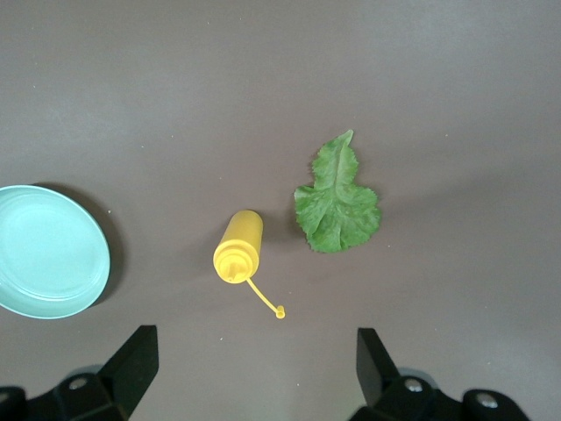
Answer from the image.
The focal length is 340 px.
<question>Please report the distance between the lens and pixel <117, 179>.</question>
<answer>roughly 46.5 cm</answer>
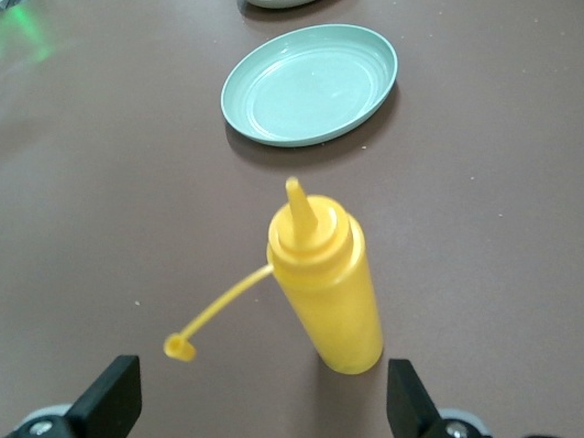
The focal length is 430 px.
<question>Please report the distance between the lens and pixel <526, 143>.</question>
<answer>roughly 37.0 cm</answer>
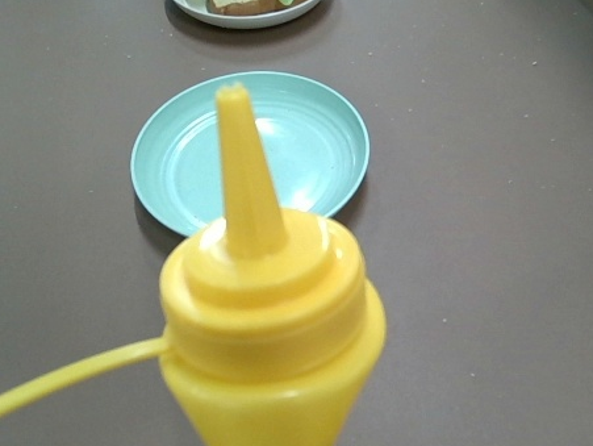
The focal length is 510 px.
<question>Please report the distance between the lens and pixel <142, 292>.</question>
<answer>roughly 38.6 cm</answer>
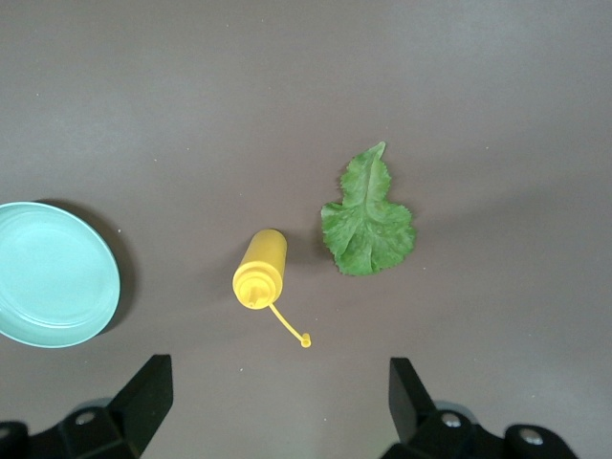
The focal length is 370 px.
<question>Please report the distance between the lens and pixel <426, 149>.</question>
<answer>roughly 45.8 cm</answer>
